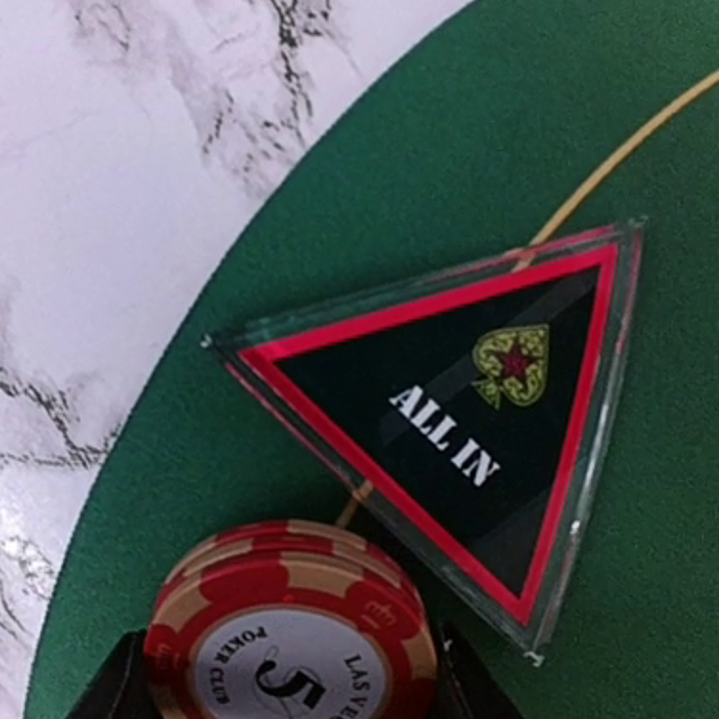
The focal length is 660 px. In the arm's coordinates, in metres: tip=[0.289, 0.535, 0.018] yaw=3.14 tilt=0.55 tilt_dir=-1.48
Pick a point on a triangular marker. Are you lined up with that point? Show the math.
Triangular marker: at (479, 410)
Spot straight below the gripper: (288, 663)
Gap right in the picture ≈ 0.028 m
Gap up in the picture ≈ 0.040 m
Picture right, in the arm's axes = (cos(yaw), sin(yaw)) = (cos(3.14), sin(3.14)) = (-1.000, 0.002)
Picture up, in the arm's axes = (-sin(yaw), cos(yaw)) = (-0.002, -1.000)
Move = gap right · picture right + gap up · picture up = 0.028 · (-1.000, 0.002) + 0.040 · (-0.002, -1.000) = (-0.028, -0.040) m
Target = tip + move = (0.289, 0.535) + (-0.028, -0.040) = (0.261, 0.495) m
Length of the move = √((-0.028)² + (-0.040)²) = 0.049 m
Lined up (within 0.02 m)? 0.049 ≥ 0.02, so no
